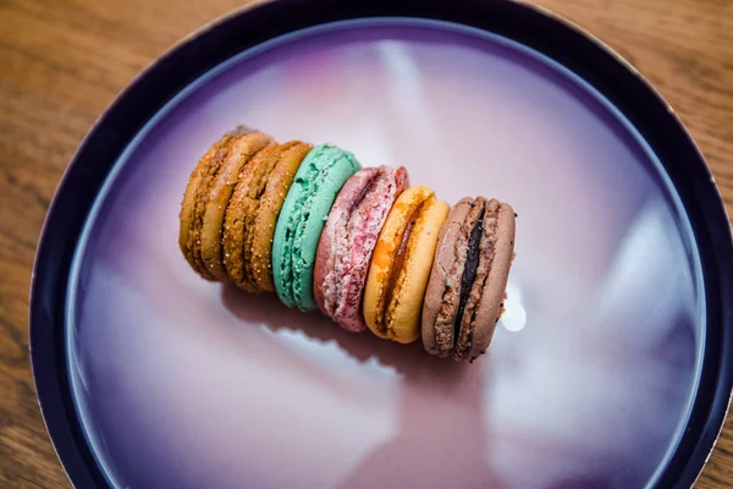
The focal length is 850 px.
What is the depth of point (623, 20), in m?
0.28
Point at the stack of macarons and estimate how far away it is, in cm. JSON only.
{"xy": [350, 241], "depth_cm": 22.8}
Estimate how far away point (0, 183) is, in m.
0.29
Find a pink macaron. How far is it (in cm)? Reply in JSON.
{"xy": [353, 242], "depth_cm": 22.8}
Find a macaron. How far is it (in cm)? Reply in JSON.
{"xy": [307, 221], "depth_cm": 22.9}
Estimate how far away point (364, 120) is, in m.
0.27
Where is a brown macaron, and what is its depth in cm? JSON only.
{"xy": [468, 279], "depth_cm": 22.5}
